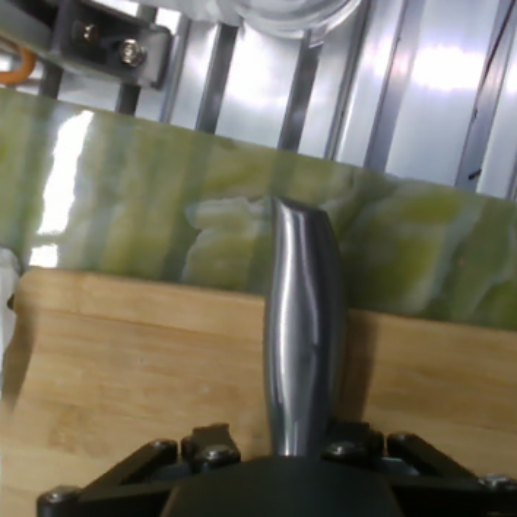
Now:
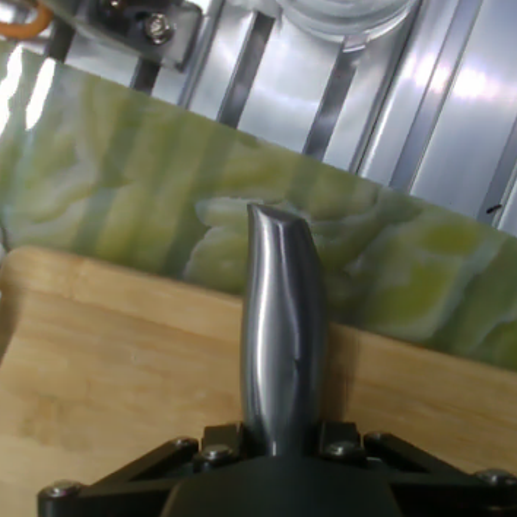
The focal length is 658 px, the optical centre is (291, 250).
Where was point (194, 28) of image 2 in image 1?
[166, 48]
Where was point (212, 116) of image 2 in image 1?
[191, 126]
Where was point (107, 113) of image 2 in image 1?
[97, 139]
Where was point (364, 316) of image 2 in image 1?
[358, 295]
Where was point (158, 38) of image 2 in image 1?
[133, 62]
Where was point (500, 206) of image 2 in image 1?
[480, 171]
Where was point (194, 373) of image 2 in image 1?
[198, 367]
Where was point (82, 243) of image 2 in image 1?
[87, 260]
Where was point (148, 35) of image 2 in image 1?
[124, 61]
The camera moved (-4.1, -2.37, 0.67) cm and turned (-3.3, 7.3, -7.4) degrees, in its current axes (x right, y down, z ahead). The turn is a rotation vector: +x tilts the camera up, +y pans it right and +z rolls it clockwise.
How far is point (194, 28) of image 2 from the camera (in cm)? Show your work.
Same point in image 1: (166, 48)
Lens distortion: small
With the camera's turn undone = (166, 48) rotated by (3.3, -7.3, 7.4) degrees = (105, -22)
Shift in x = 105 - 194 = -89 px
Pixels from centre = 105 - 291 = -186 px
Depth = (focal length * move right - pixels from centre * move ahead) / shift = (658 * (-4.1) - (-186) * 0.67) / (-89) = (-2697.8 - (-124.62)) / (-89) = -2573.18 / (-89) = 28.9 cm
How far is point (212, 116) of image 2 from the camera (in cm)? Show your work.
Same point in image 1: (191, 126)
Lens distortion: small
With the camera's turn undone = (191, 126) rotated by (3.3, -7.3, 7.4) degrees = (122, 65)
Shift in x = 122 - 212 = -90 px
Pixels from centre = 122 - 291 = -169 px
Depth = (focal length * move right - pixels from centre * move ahead) / shift = (658 * (-4.1) - (-169) * 0.67) / (-90) = (-2697.8 - (-113.23)) / (-90) = -2584.57 / (-90) = 28.7 cm
